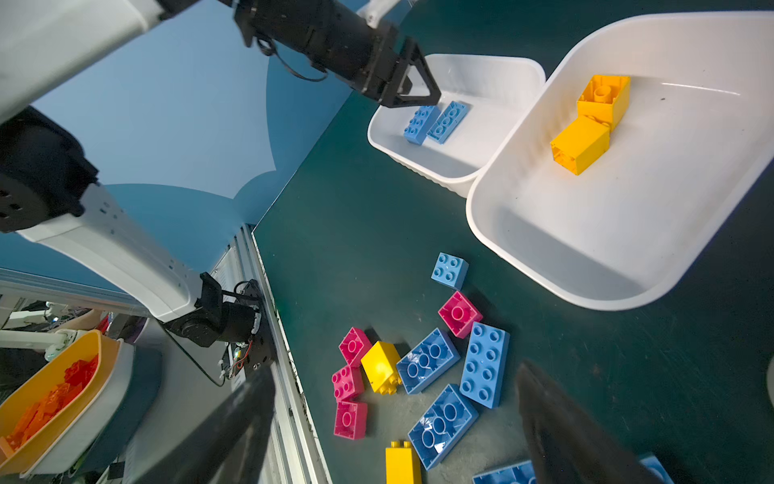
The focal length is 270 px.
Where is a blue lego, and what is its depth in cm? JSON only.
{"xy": [450, 417], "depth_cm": 25.3}
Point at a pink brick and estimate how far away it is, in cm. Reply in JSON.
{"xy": [458, 313], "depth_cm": 29.3}
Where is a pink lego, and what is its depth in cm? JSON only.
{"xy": [356, 345], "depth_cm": 34.6}
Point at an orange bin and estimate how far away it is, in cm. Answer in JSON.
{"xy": [92, 343], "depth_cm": 63.9}
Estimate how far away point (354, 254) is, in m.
0.446
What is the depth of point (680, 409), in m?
0.190
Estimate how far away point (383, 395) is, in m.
0.321
